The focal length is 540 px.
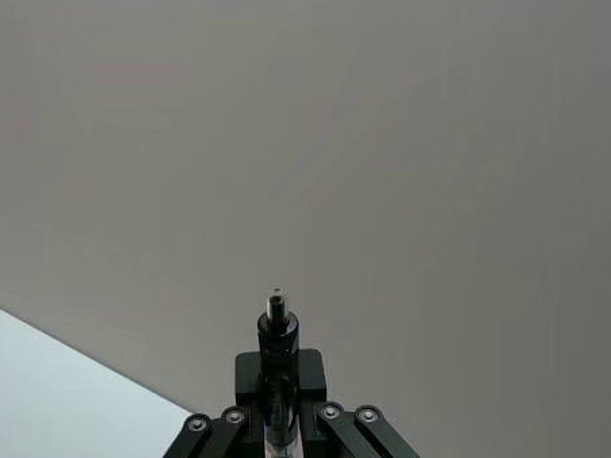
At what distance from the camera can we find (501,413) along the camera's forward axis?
363 mm

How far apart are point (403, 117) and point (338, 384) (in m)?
0.205

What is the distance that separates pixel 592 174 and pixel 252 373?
0.825 ft

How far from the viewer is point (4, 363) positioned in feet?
1.604

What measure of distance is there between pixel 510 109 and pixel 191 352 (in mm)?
326

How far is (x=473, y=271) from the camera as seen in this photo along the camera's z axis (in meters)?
0.352

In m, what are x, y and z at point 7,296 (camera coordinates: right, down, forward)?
(-0.341, 0.077, 0.587)

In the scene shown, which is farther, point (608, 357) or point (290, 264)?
point (290, 264)

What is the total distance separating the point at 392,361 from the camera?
1.281ft

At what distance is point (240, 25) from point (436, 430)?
32.5 centimetres

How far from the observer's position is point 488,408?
14.41 inches

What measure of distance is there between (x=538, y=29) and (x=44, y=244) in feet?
1.589

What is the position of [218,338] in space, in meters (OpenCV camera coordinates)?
(-0.075, 0.094, 0.459)

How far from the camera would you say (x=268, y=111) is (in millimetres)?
394

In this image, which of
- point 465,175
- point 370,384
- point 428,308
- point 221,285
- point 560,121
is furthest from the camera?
point 221,285

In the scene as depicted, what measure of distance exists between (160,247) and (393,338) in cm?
21.7

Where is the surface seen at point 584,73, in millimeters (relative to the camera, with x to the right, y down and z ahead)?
(153, -86, 302)

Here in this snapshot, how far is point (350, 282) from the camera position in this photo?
393mm

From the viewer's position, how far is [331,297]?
15.84 inches

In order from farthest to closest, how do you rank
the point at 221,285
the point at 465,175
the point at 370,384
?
1. the point at 221,285
2. the point at 370,384
3. the point at 465,175

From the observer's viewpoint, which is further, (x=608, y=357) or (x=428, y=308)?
(x=428, y=308)

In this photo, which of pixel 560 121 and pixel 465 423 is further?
pixel 465 423

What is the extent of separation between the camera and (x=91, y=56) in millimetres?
460
